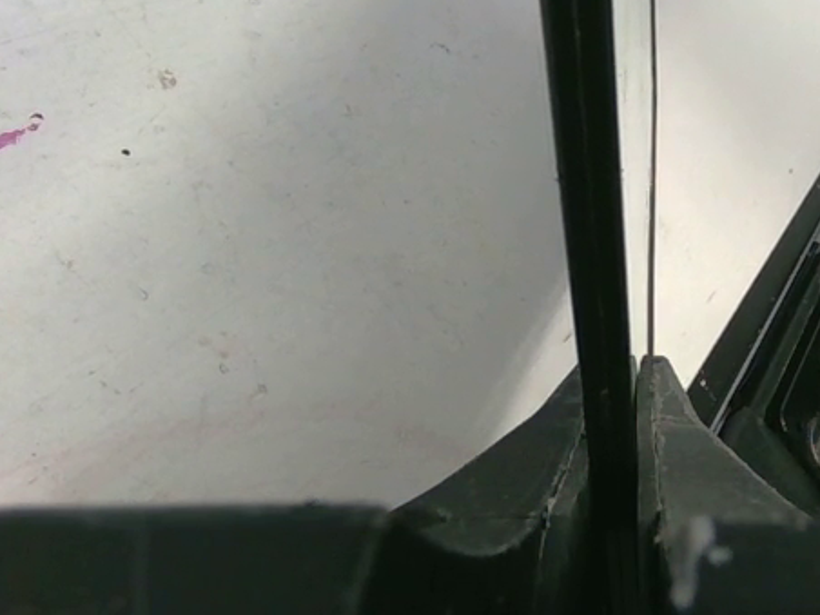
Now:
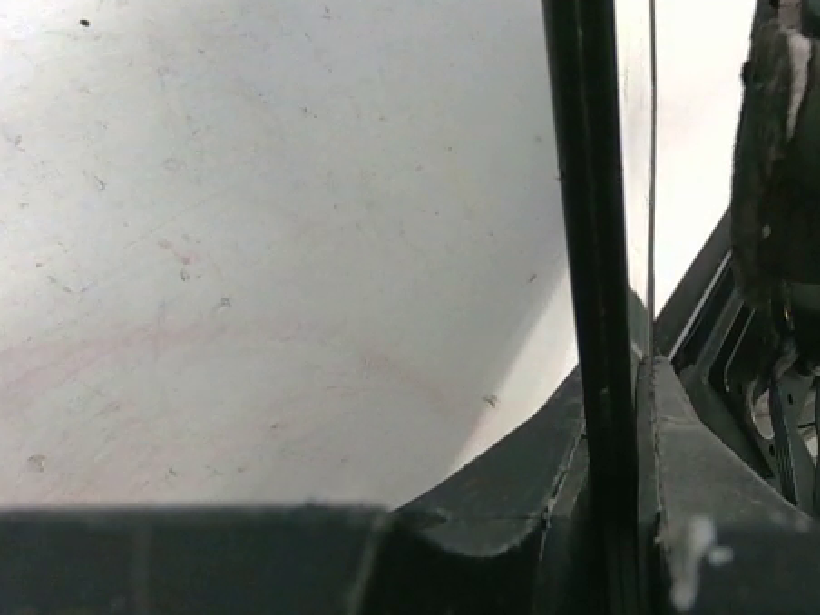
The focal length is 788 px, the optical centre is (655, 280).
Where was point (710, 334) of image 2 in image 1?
[764, 375]
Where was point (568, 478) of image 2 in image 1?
on the gripper
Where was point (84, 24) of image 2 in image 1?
[125, 153]
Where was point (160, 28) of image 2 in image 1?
[193, 147]
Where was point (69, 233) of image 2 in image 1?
[117, 341]
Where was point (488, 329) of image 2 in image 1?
[524, 391]
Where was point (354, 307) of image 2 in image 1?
[387, 382]
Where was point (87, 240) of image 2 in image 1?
[133, 345]
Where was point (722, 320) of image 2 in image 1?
[776, 359]
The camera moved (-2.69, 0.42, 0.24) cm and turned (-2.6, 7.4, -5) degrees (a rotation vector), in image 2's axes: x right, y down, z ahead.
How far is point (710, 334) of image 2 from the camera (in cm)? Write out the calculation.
In image 1: (764, 375)
Lens distortion: small
Without the rotation = (764, 375) rotated by (2.6, -7.4, 5) degrees = (654, 343)
Disparity in x = 654 - 710 = -56 px
Pixels from centre = 654 - 655 = -1 px
Depth = (focal length · move right - pixels from centre · move ahead) / disparity = (788 · (-2.69) - (-1) · 0.24) / (-56) = (-2119.72 - (-0.24)) / (-56) = -2119.48 / (-56) = 37.8 cm
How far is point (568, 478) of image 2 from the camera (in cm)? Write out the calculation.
In image 1: it moves with the camera, so can't triangulate
Depth ≈ 8.8 cm
